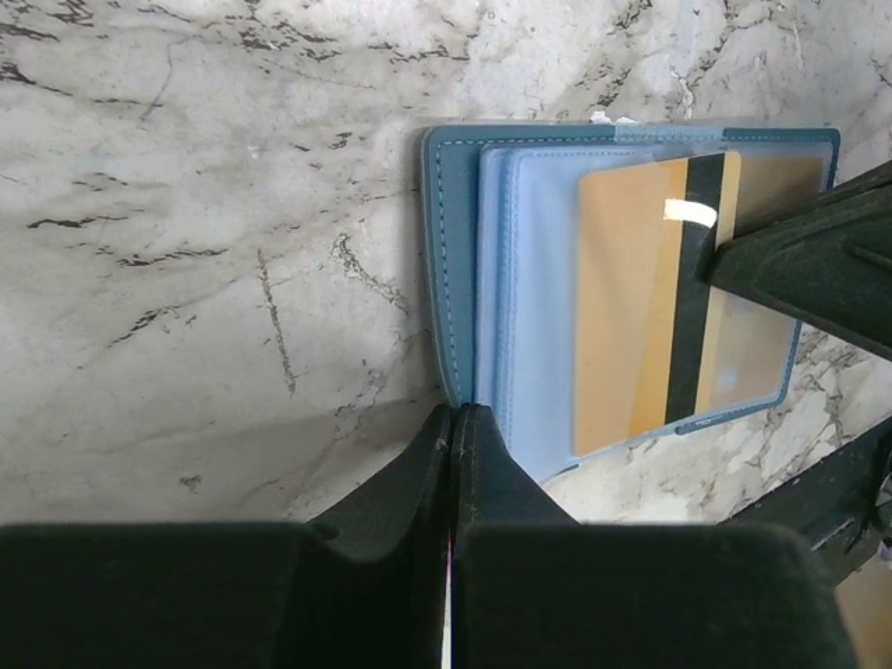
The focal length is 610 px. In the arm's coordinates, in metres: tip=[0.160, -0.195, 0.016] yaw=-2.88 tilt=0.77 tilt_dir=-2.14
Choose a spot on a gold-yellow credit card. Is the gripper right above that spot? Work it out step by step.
Gold-yellow credit card: pixel (629, 321)
Spot straight below the gripper: (439, 404)
Offset right in the picture ≈ 0.057 m
Offset up in the picture ≈ 0.014 m
Picture right, in the arm's axes = (cos(yaw), sin(yaw)) = (cos(-2.88), sin(-2.88)) = (-0.966, -0.259)
Picture up, in the arm's axes = (-sin(yaw), cos(yaw)) = (0.259, -0.966)
Move = offset right × picture right + offset up × picture up = 0.057 × (-0.966, -0.259) + 0.014 × (0.259, -0.966) = (-0.051, -0.028) m
Target = tip + move = (0.160, -0.195) + (-0.051, -0.028) = (0.109, -0.223) m
Length of the move = √((-0.051)² + (-0.028)²) = 0.058 m
Lined up (within 0.02 m)? 0.058 ≥ 0.02, so no
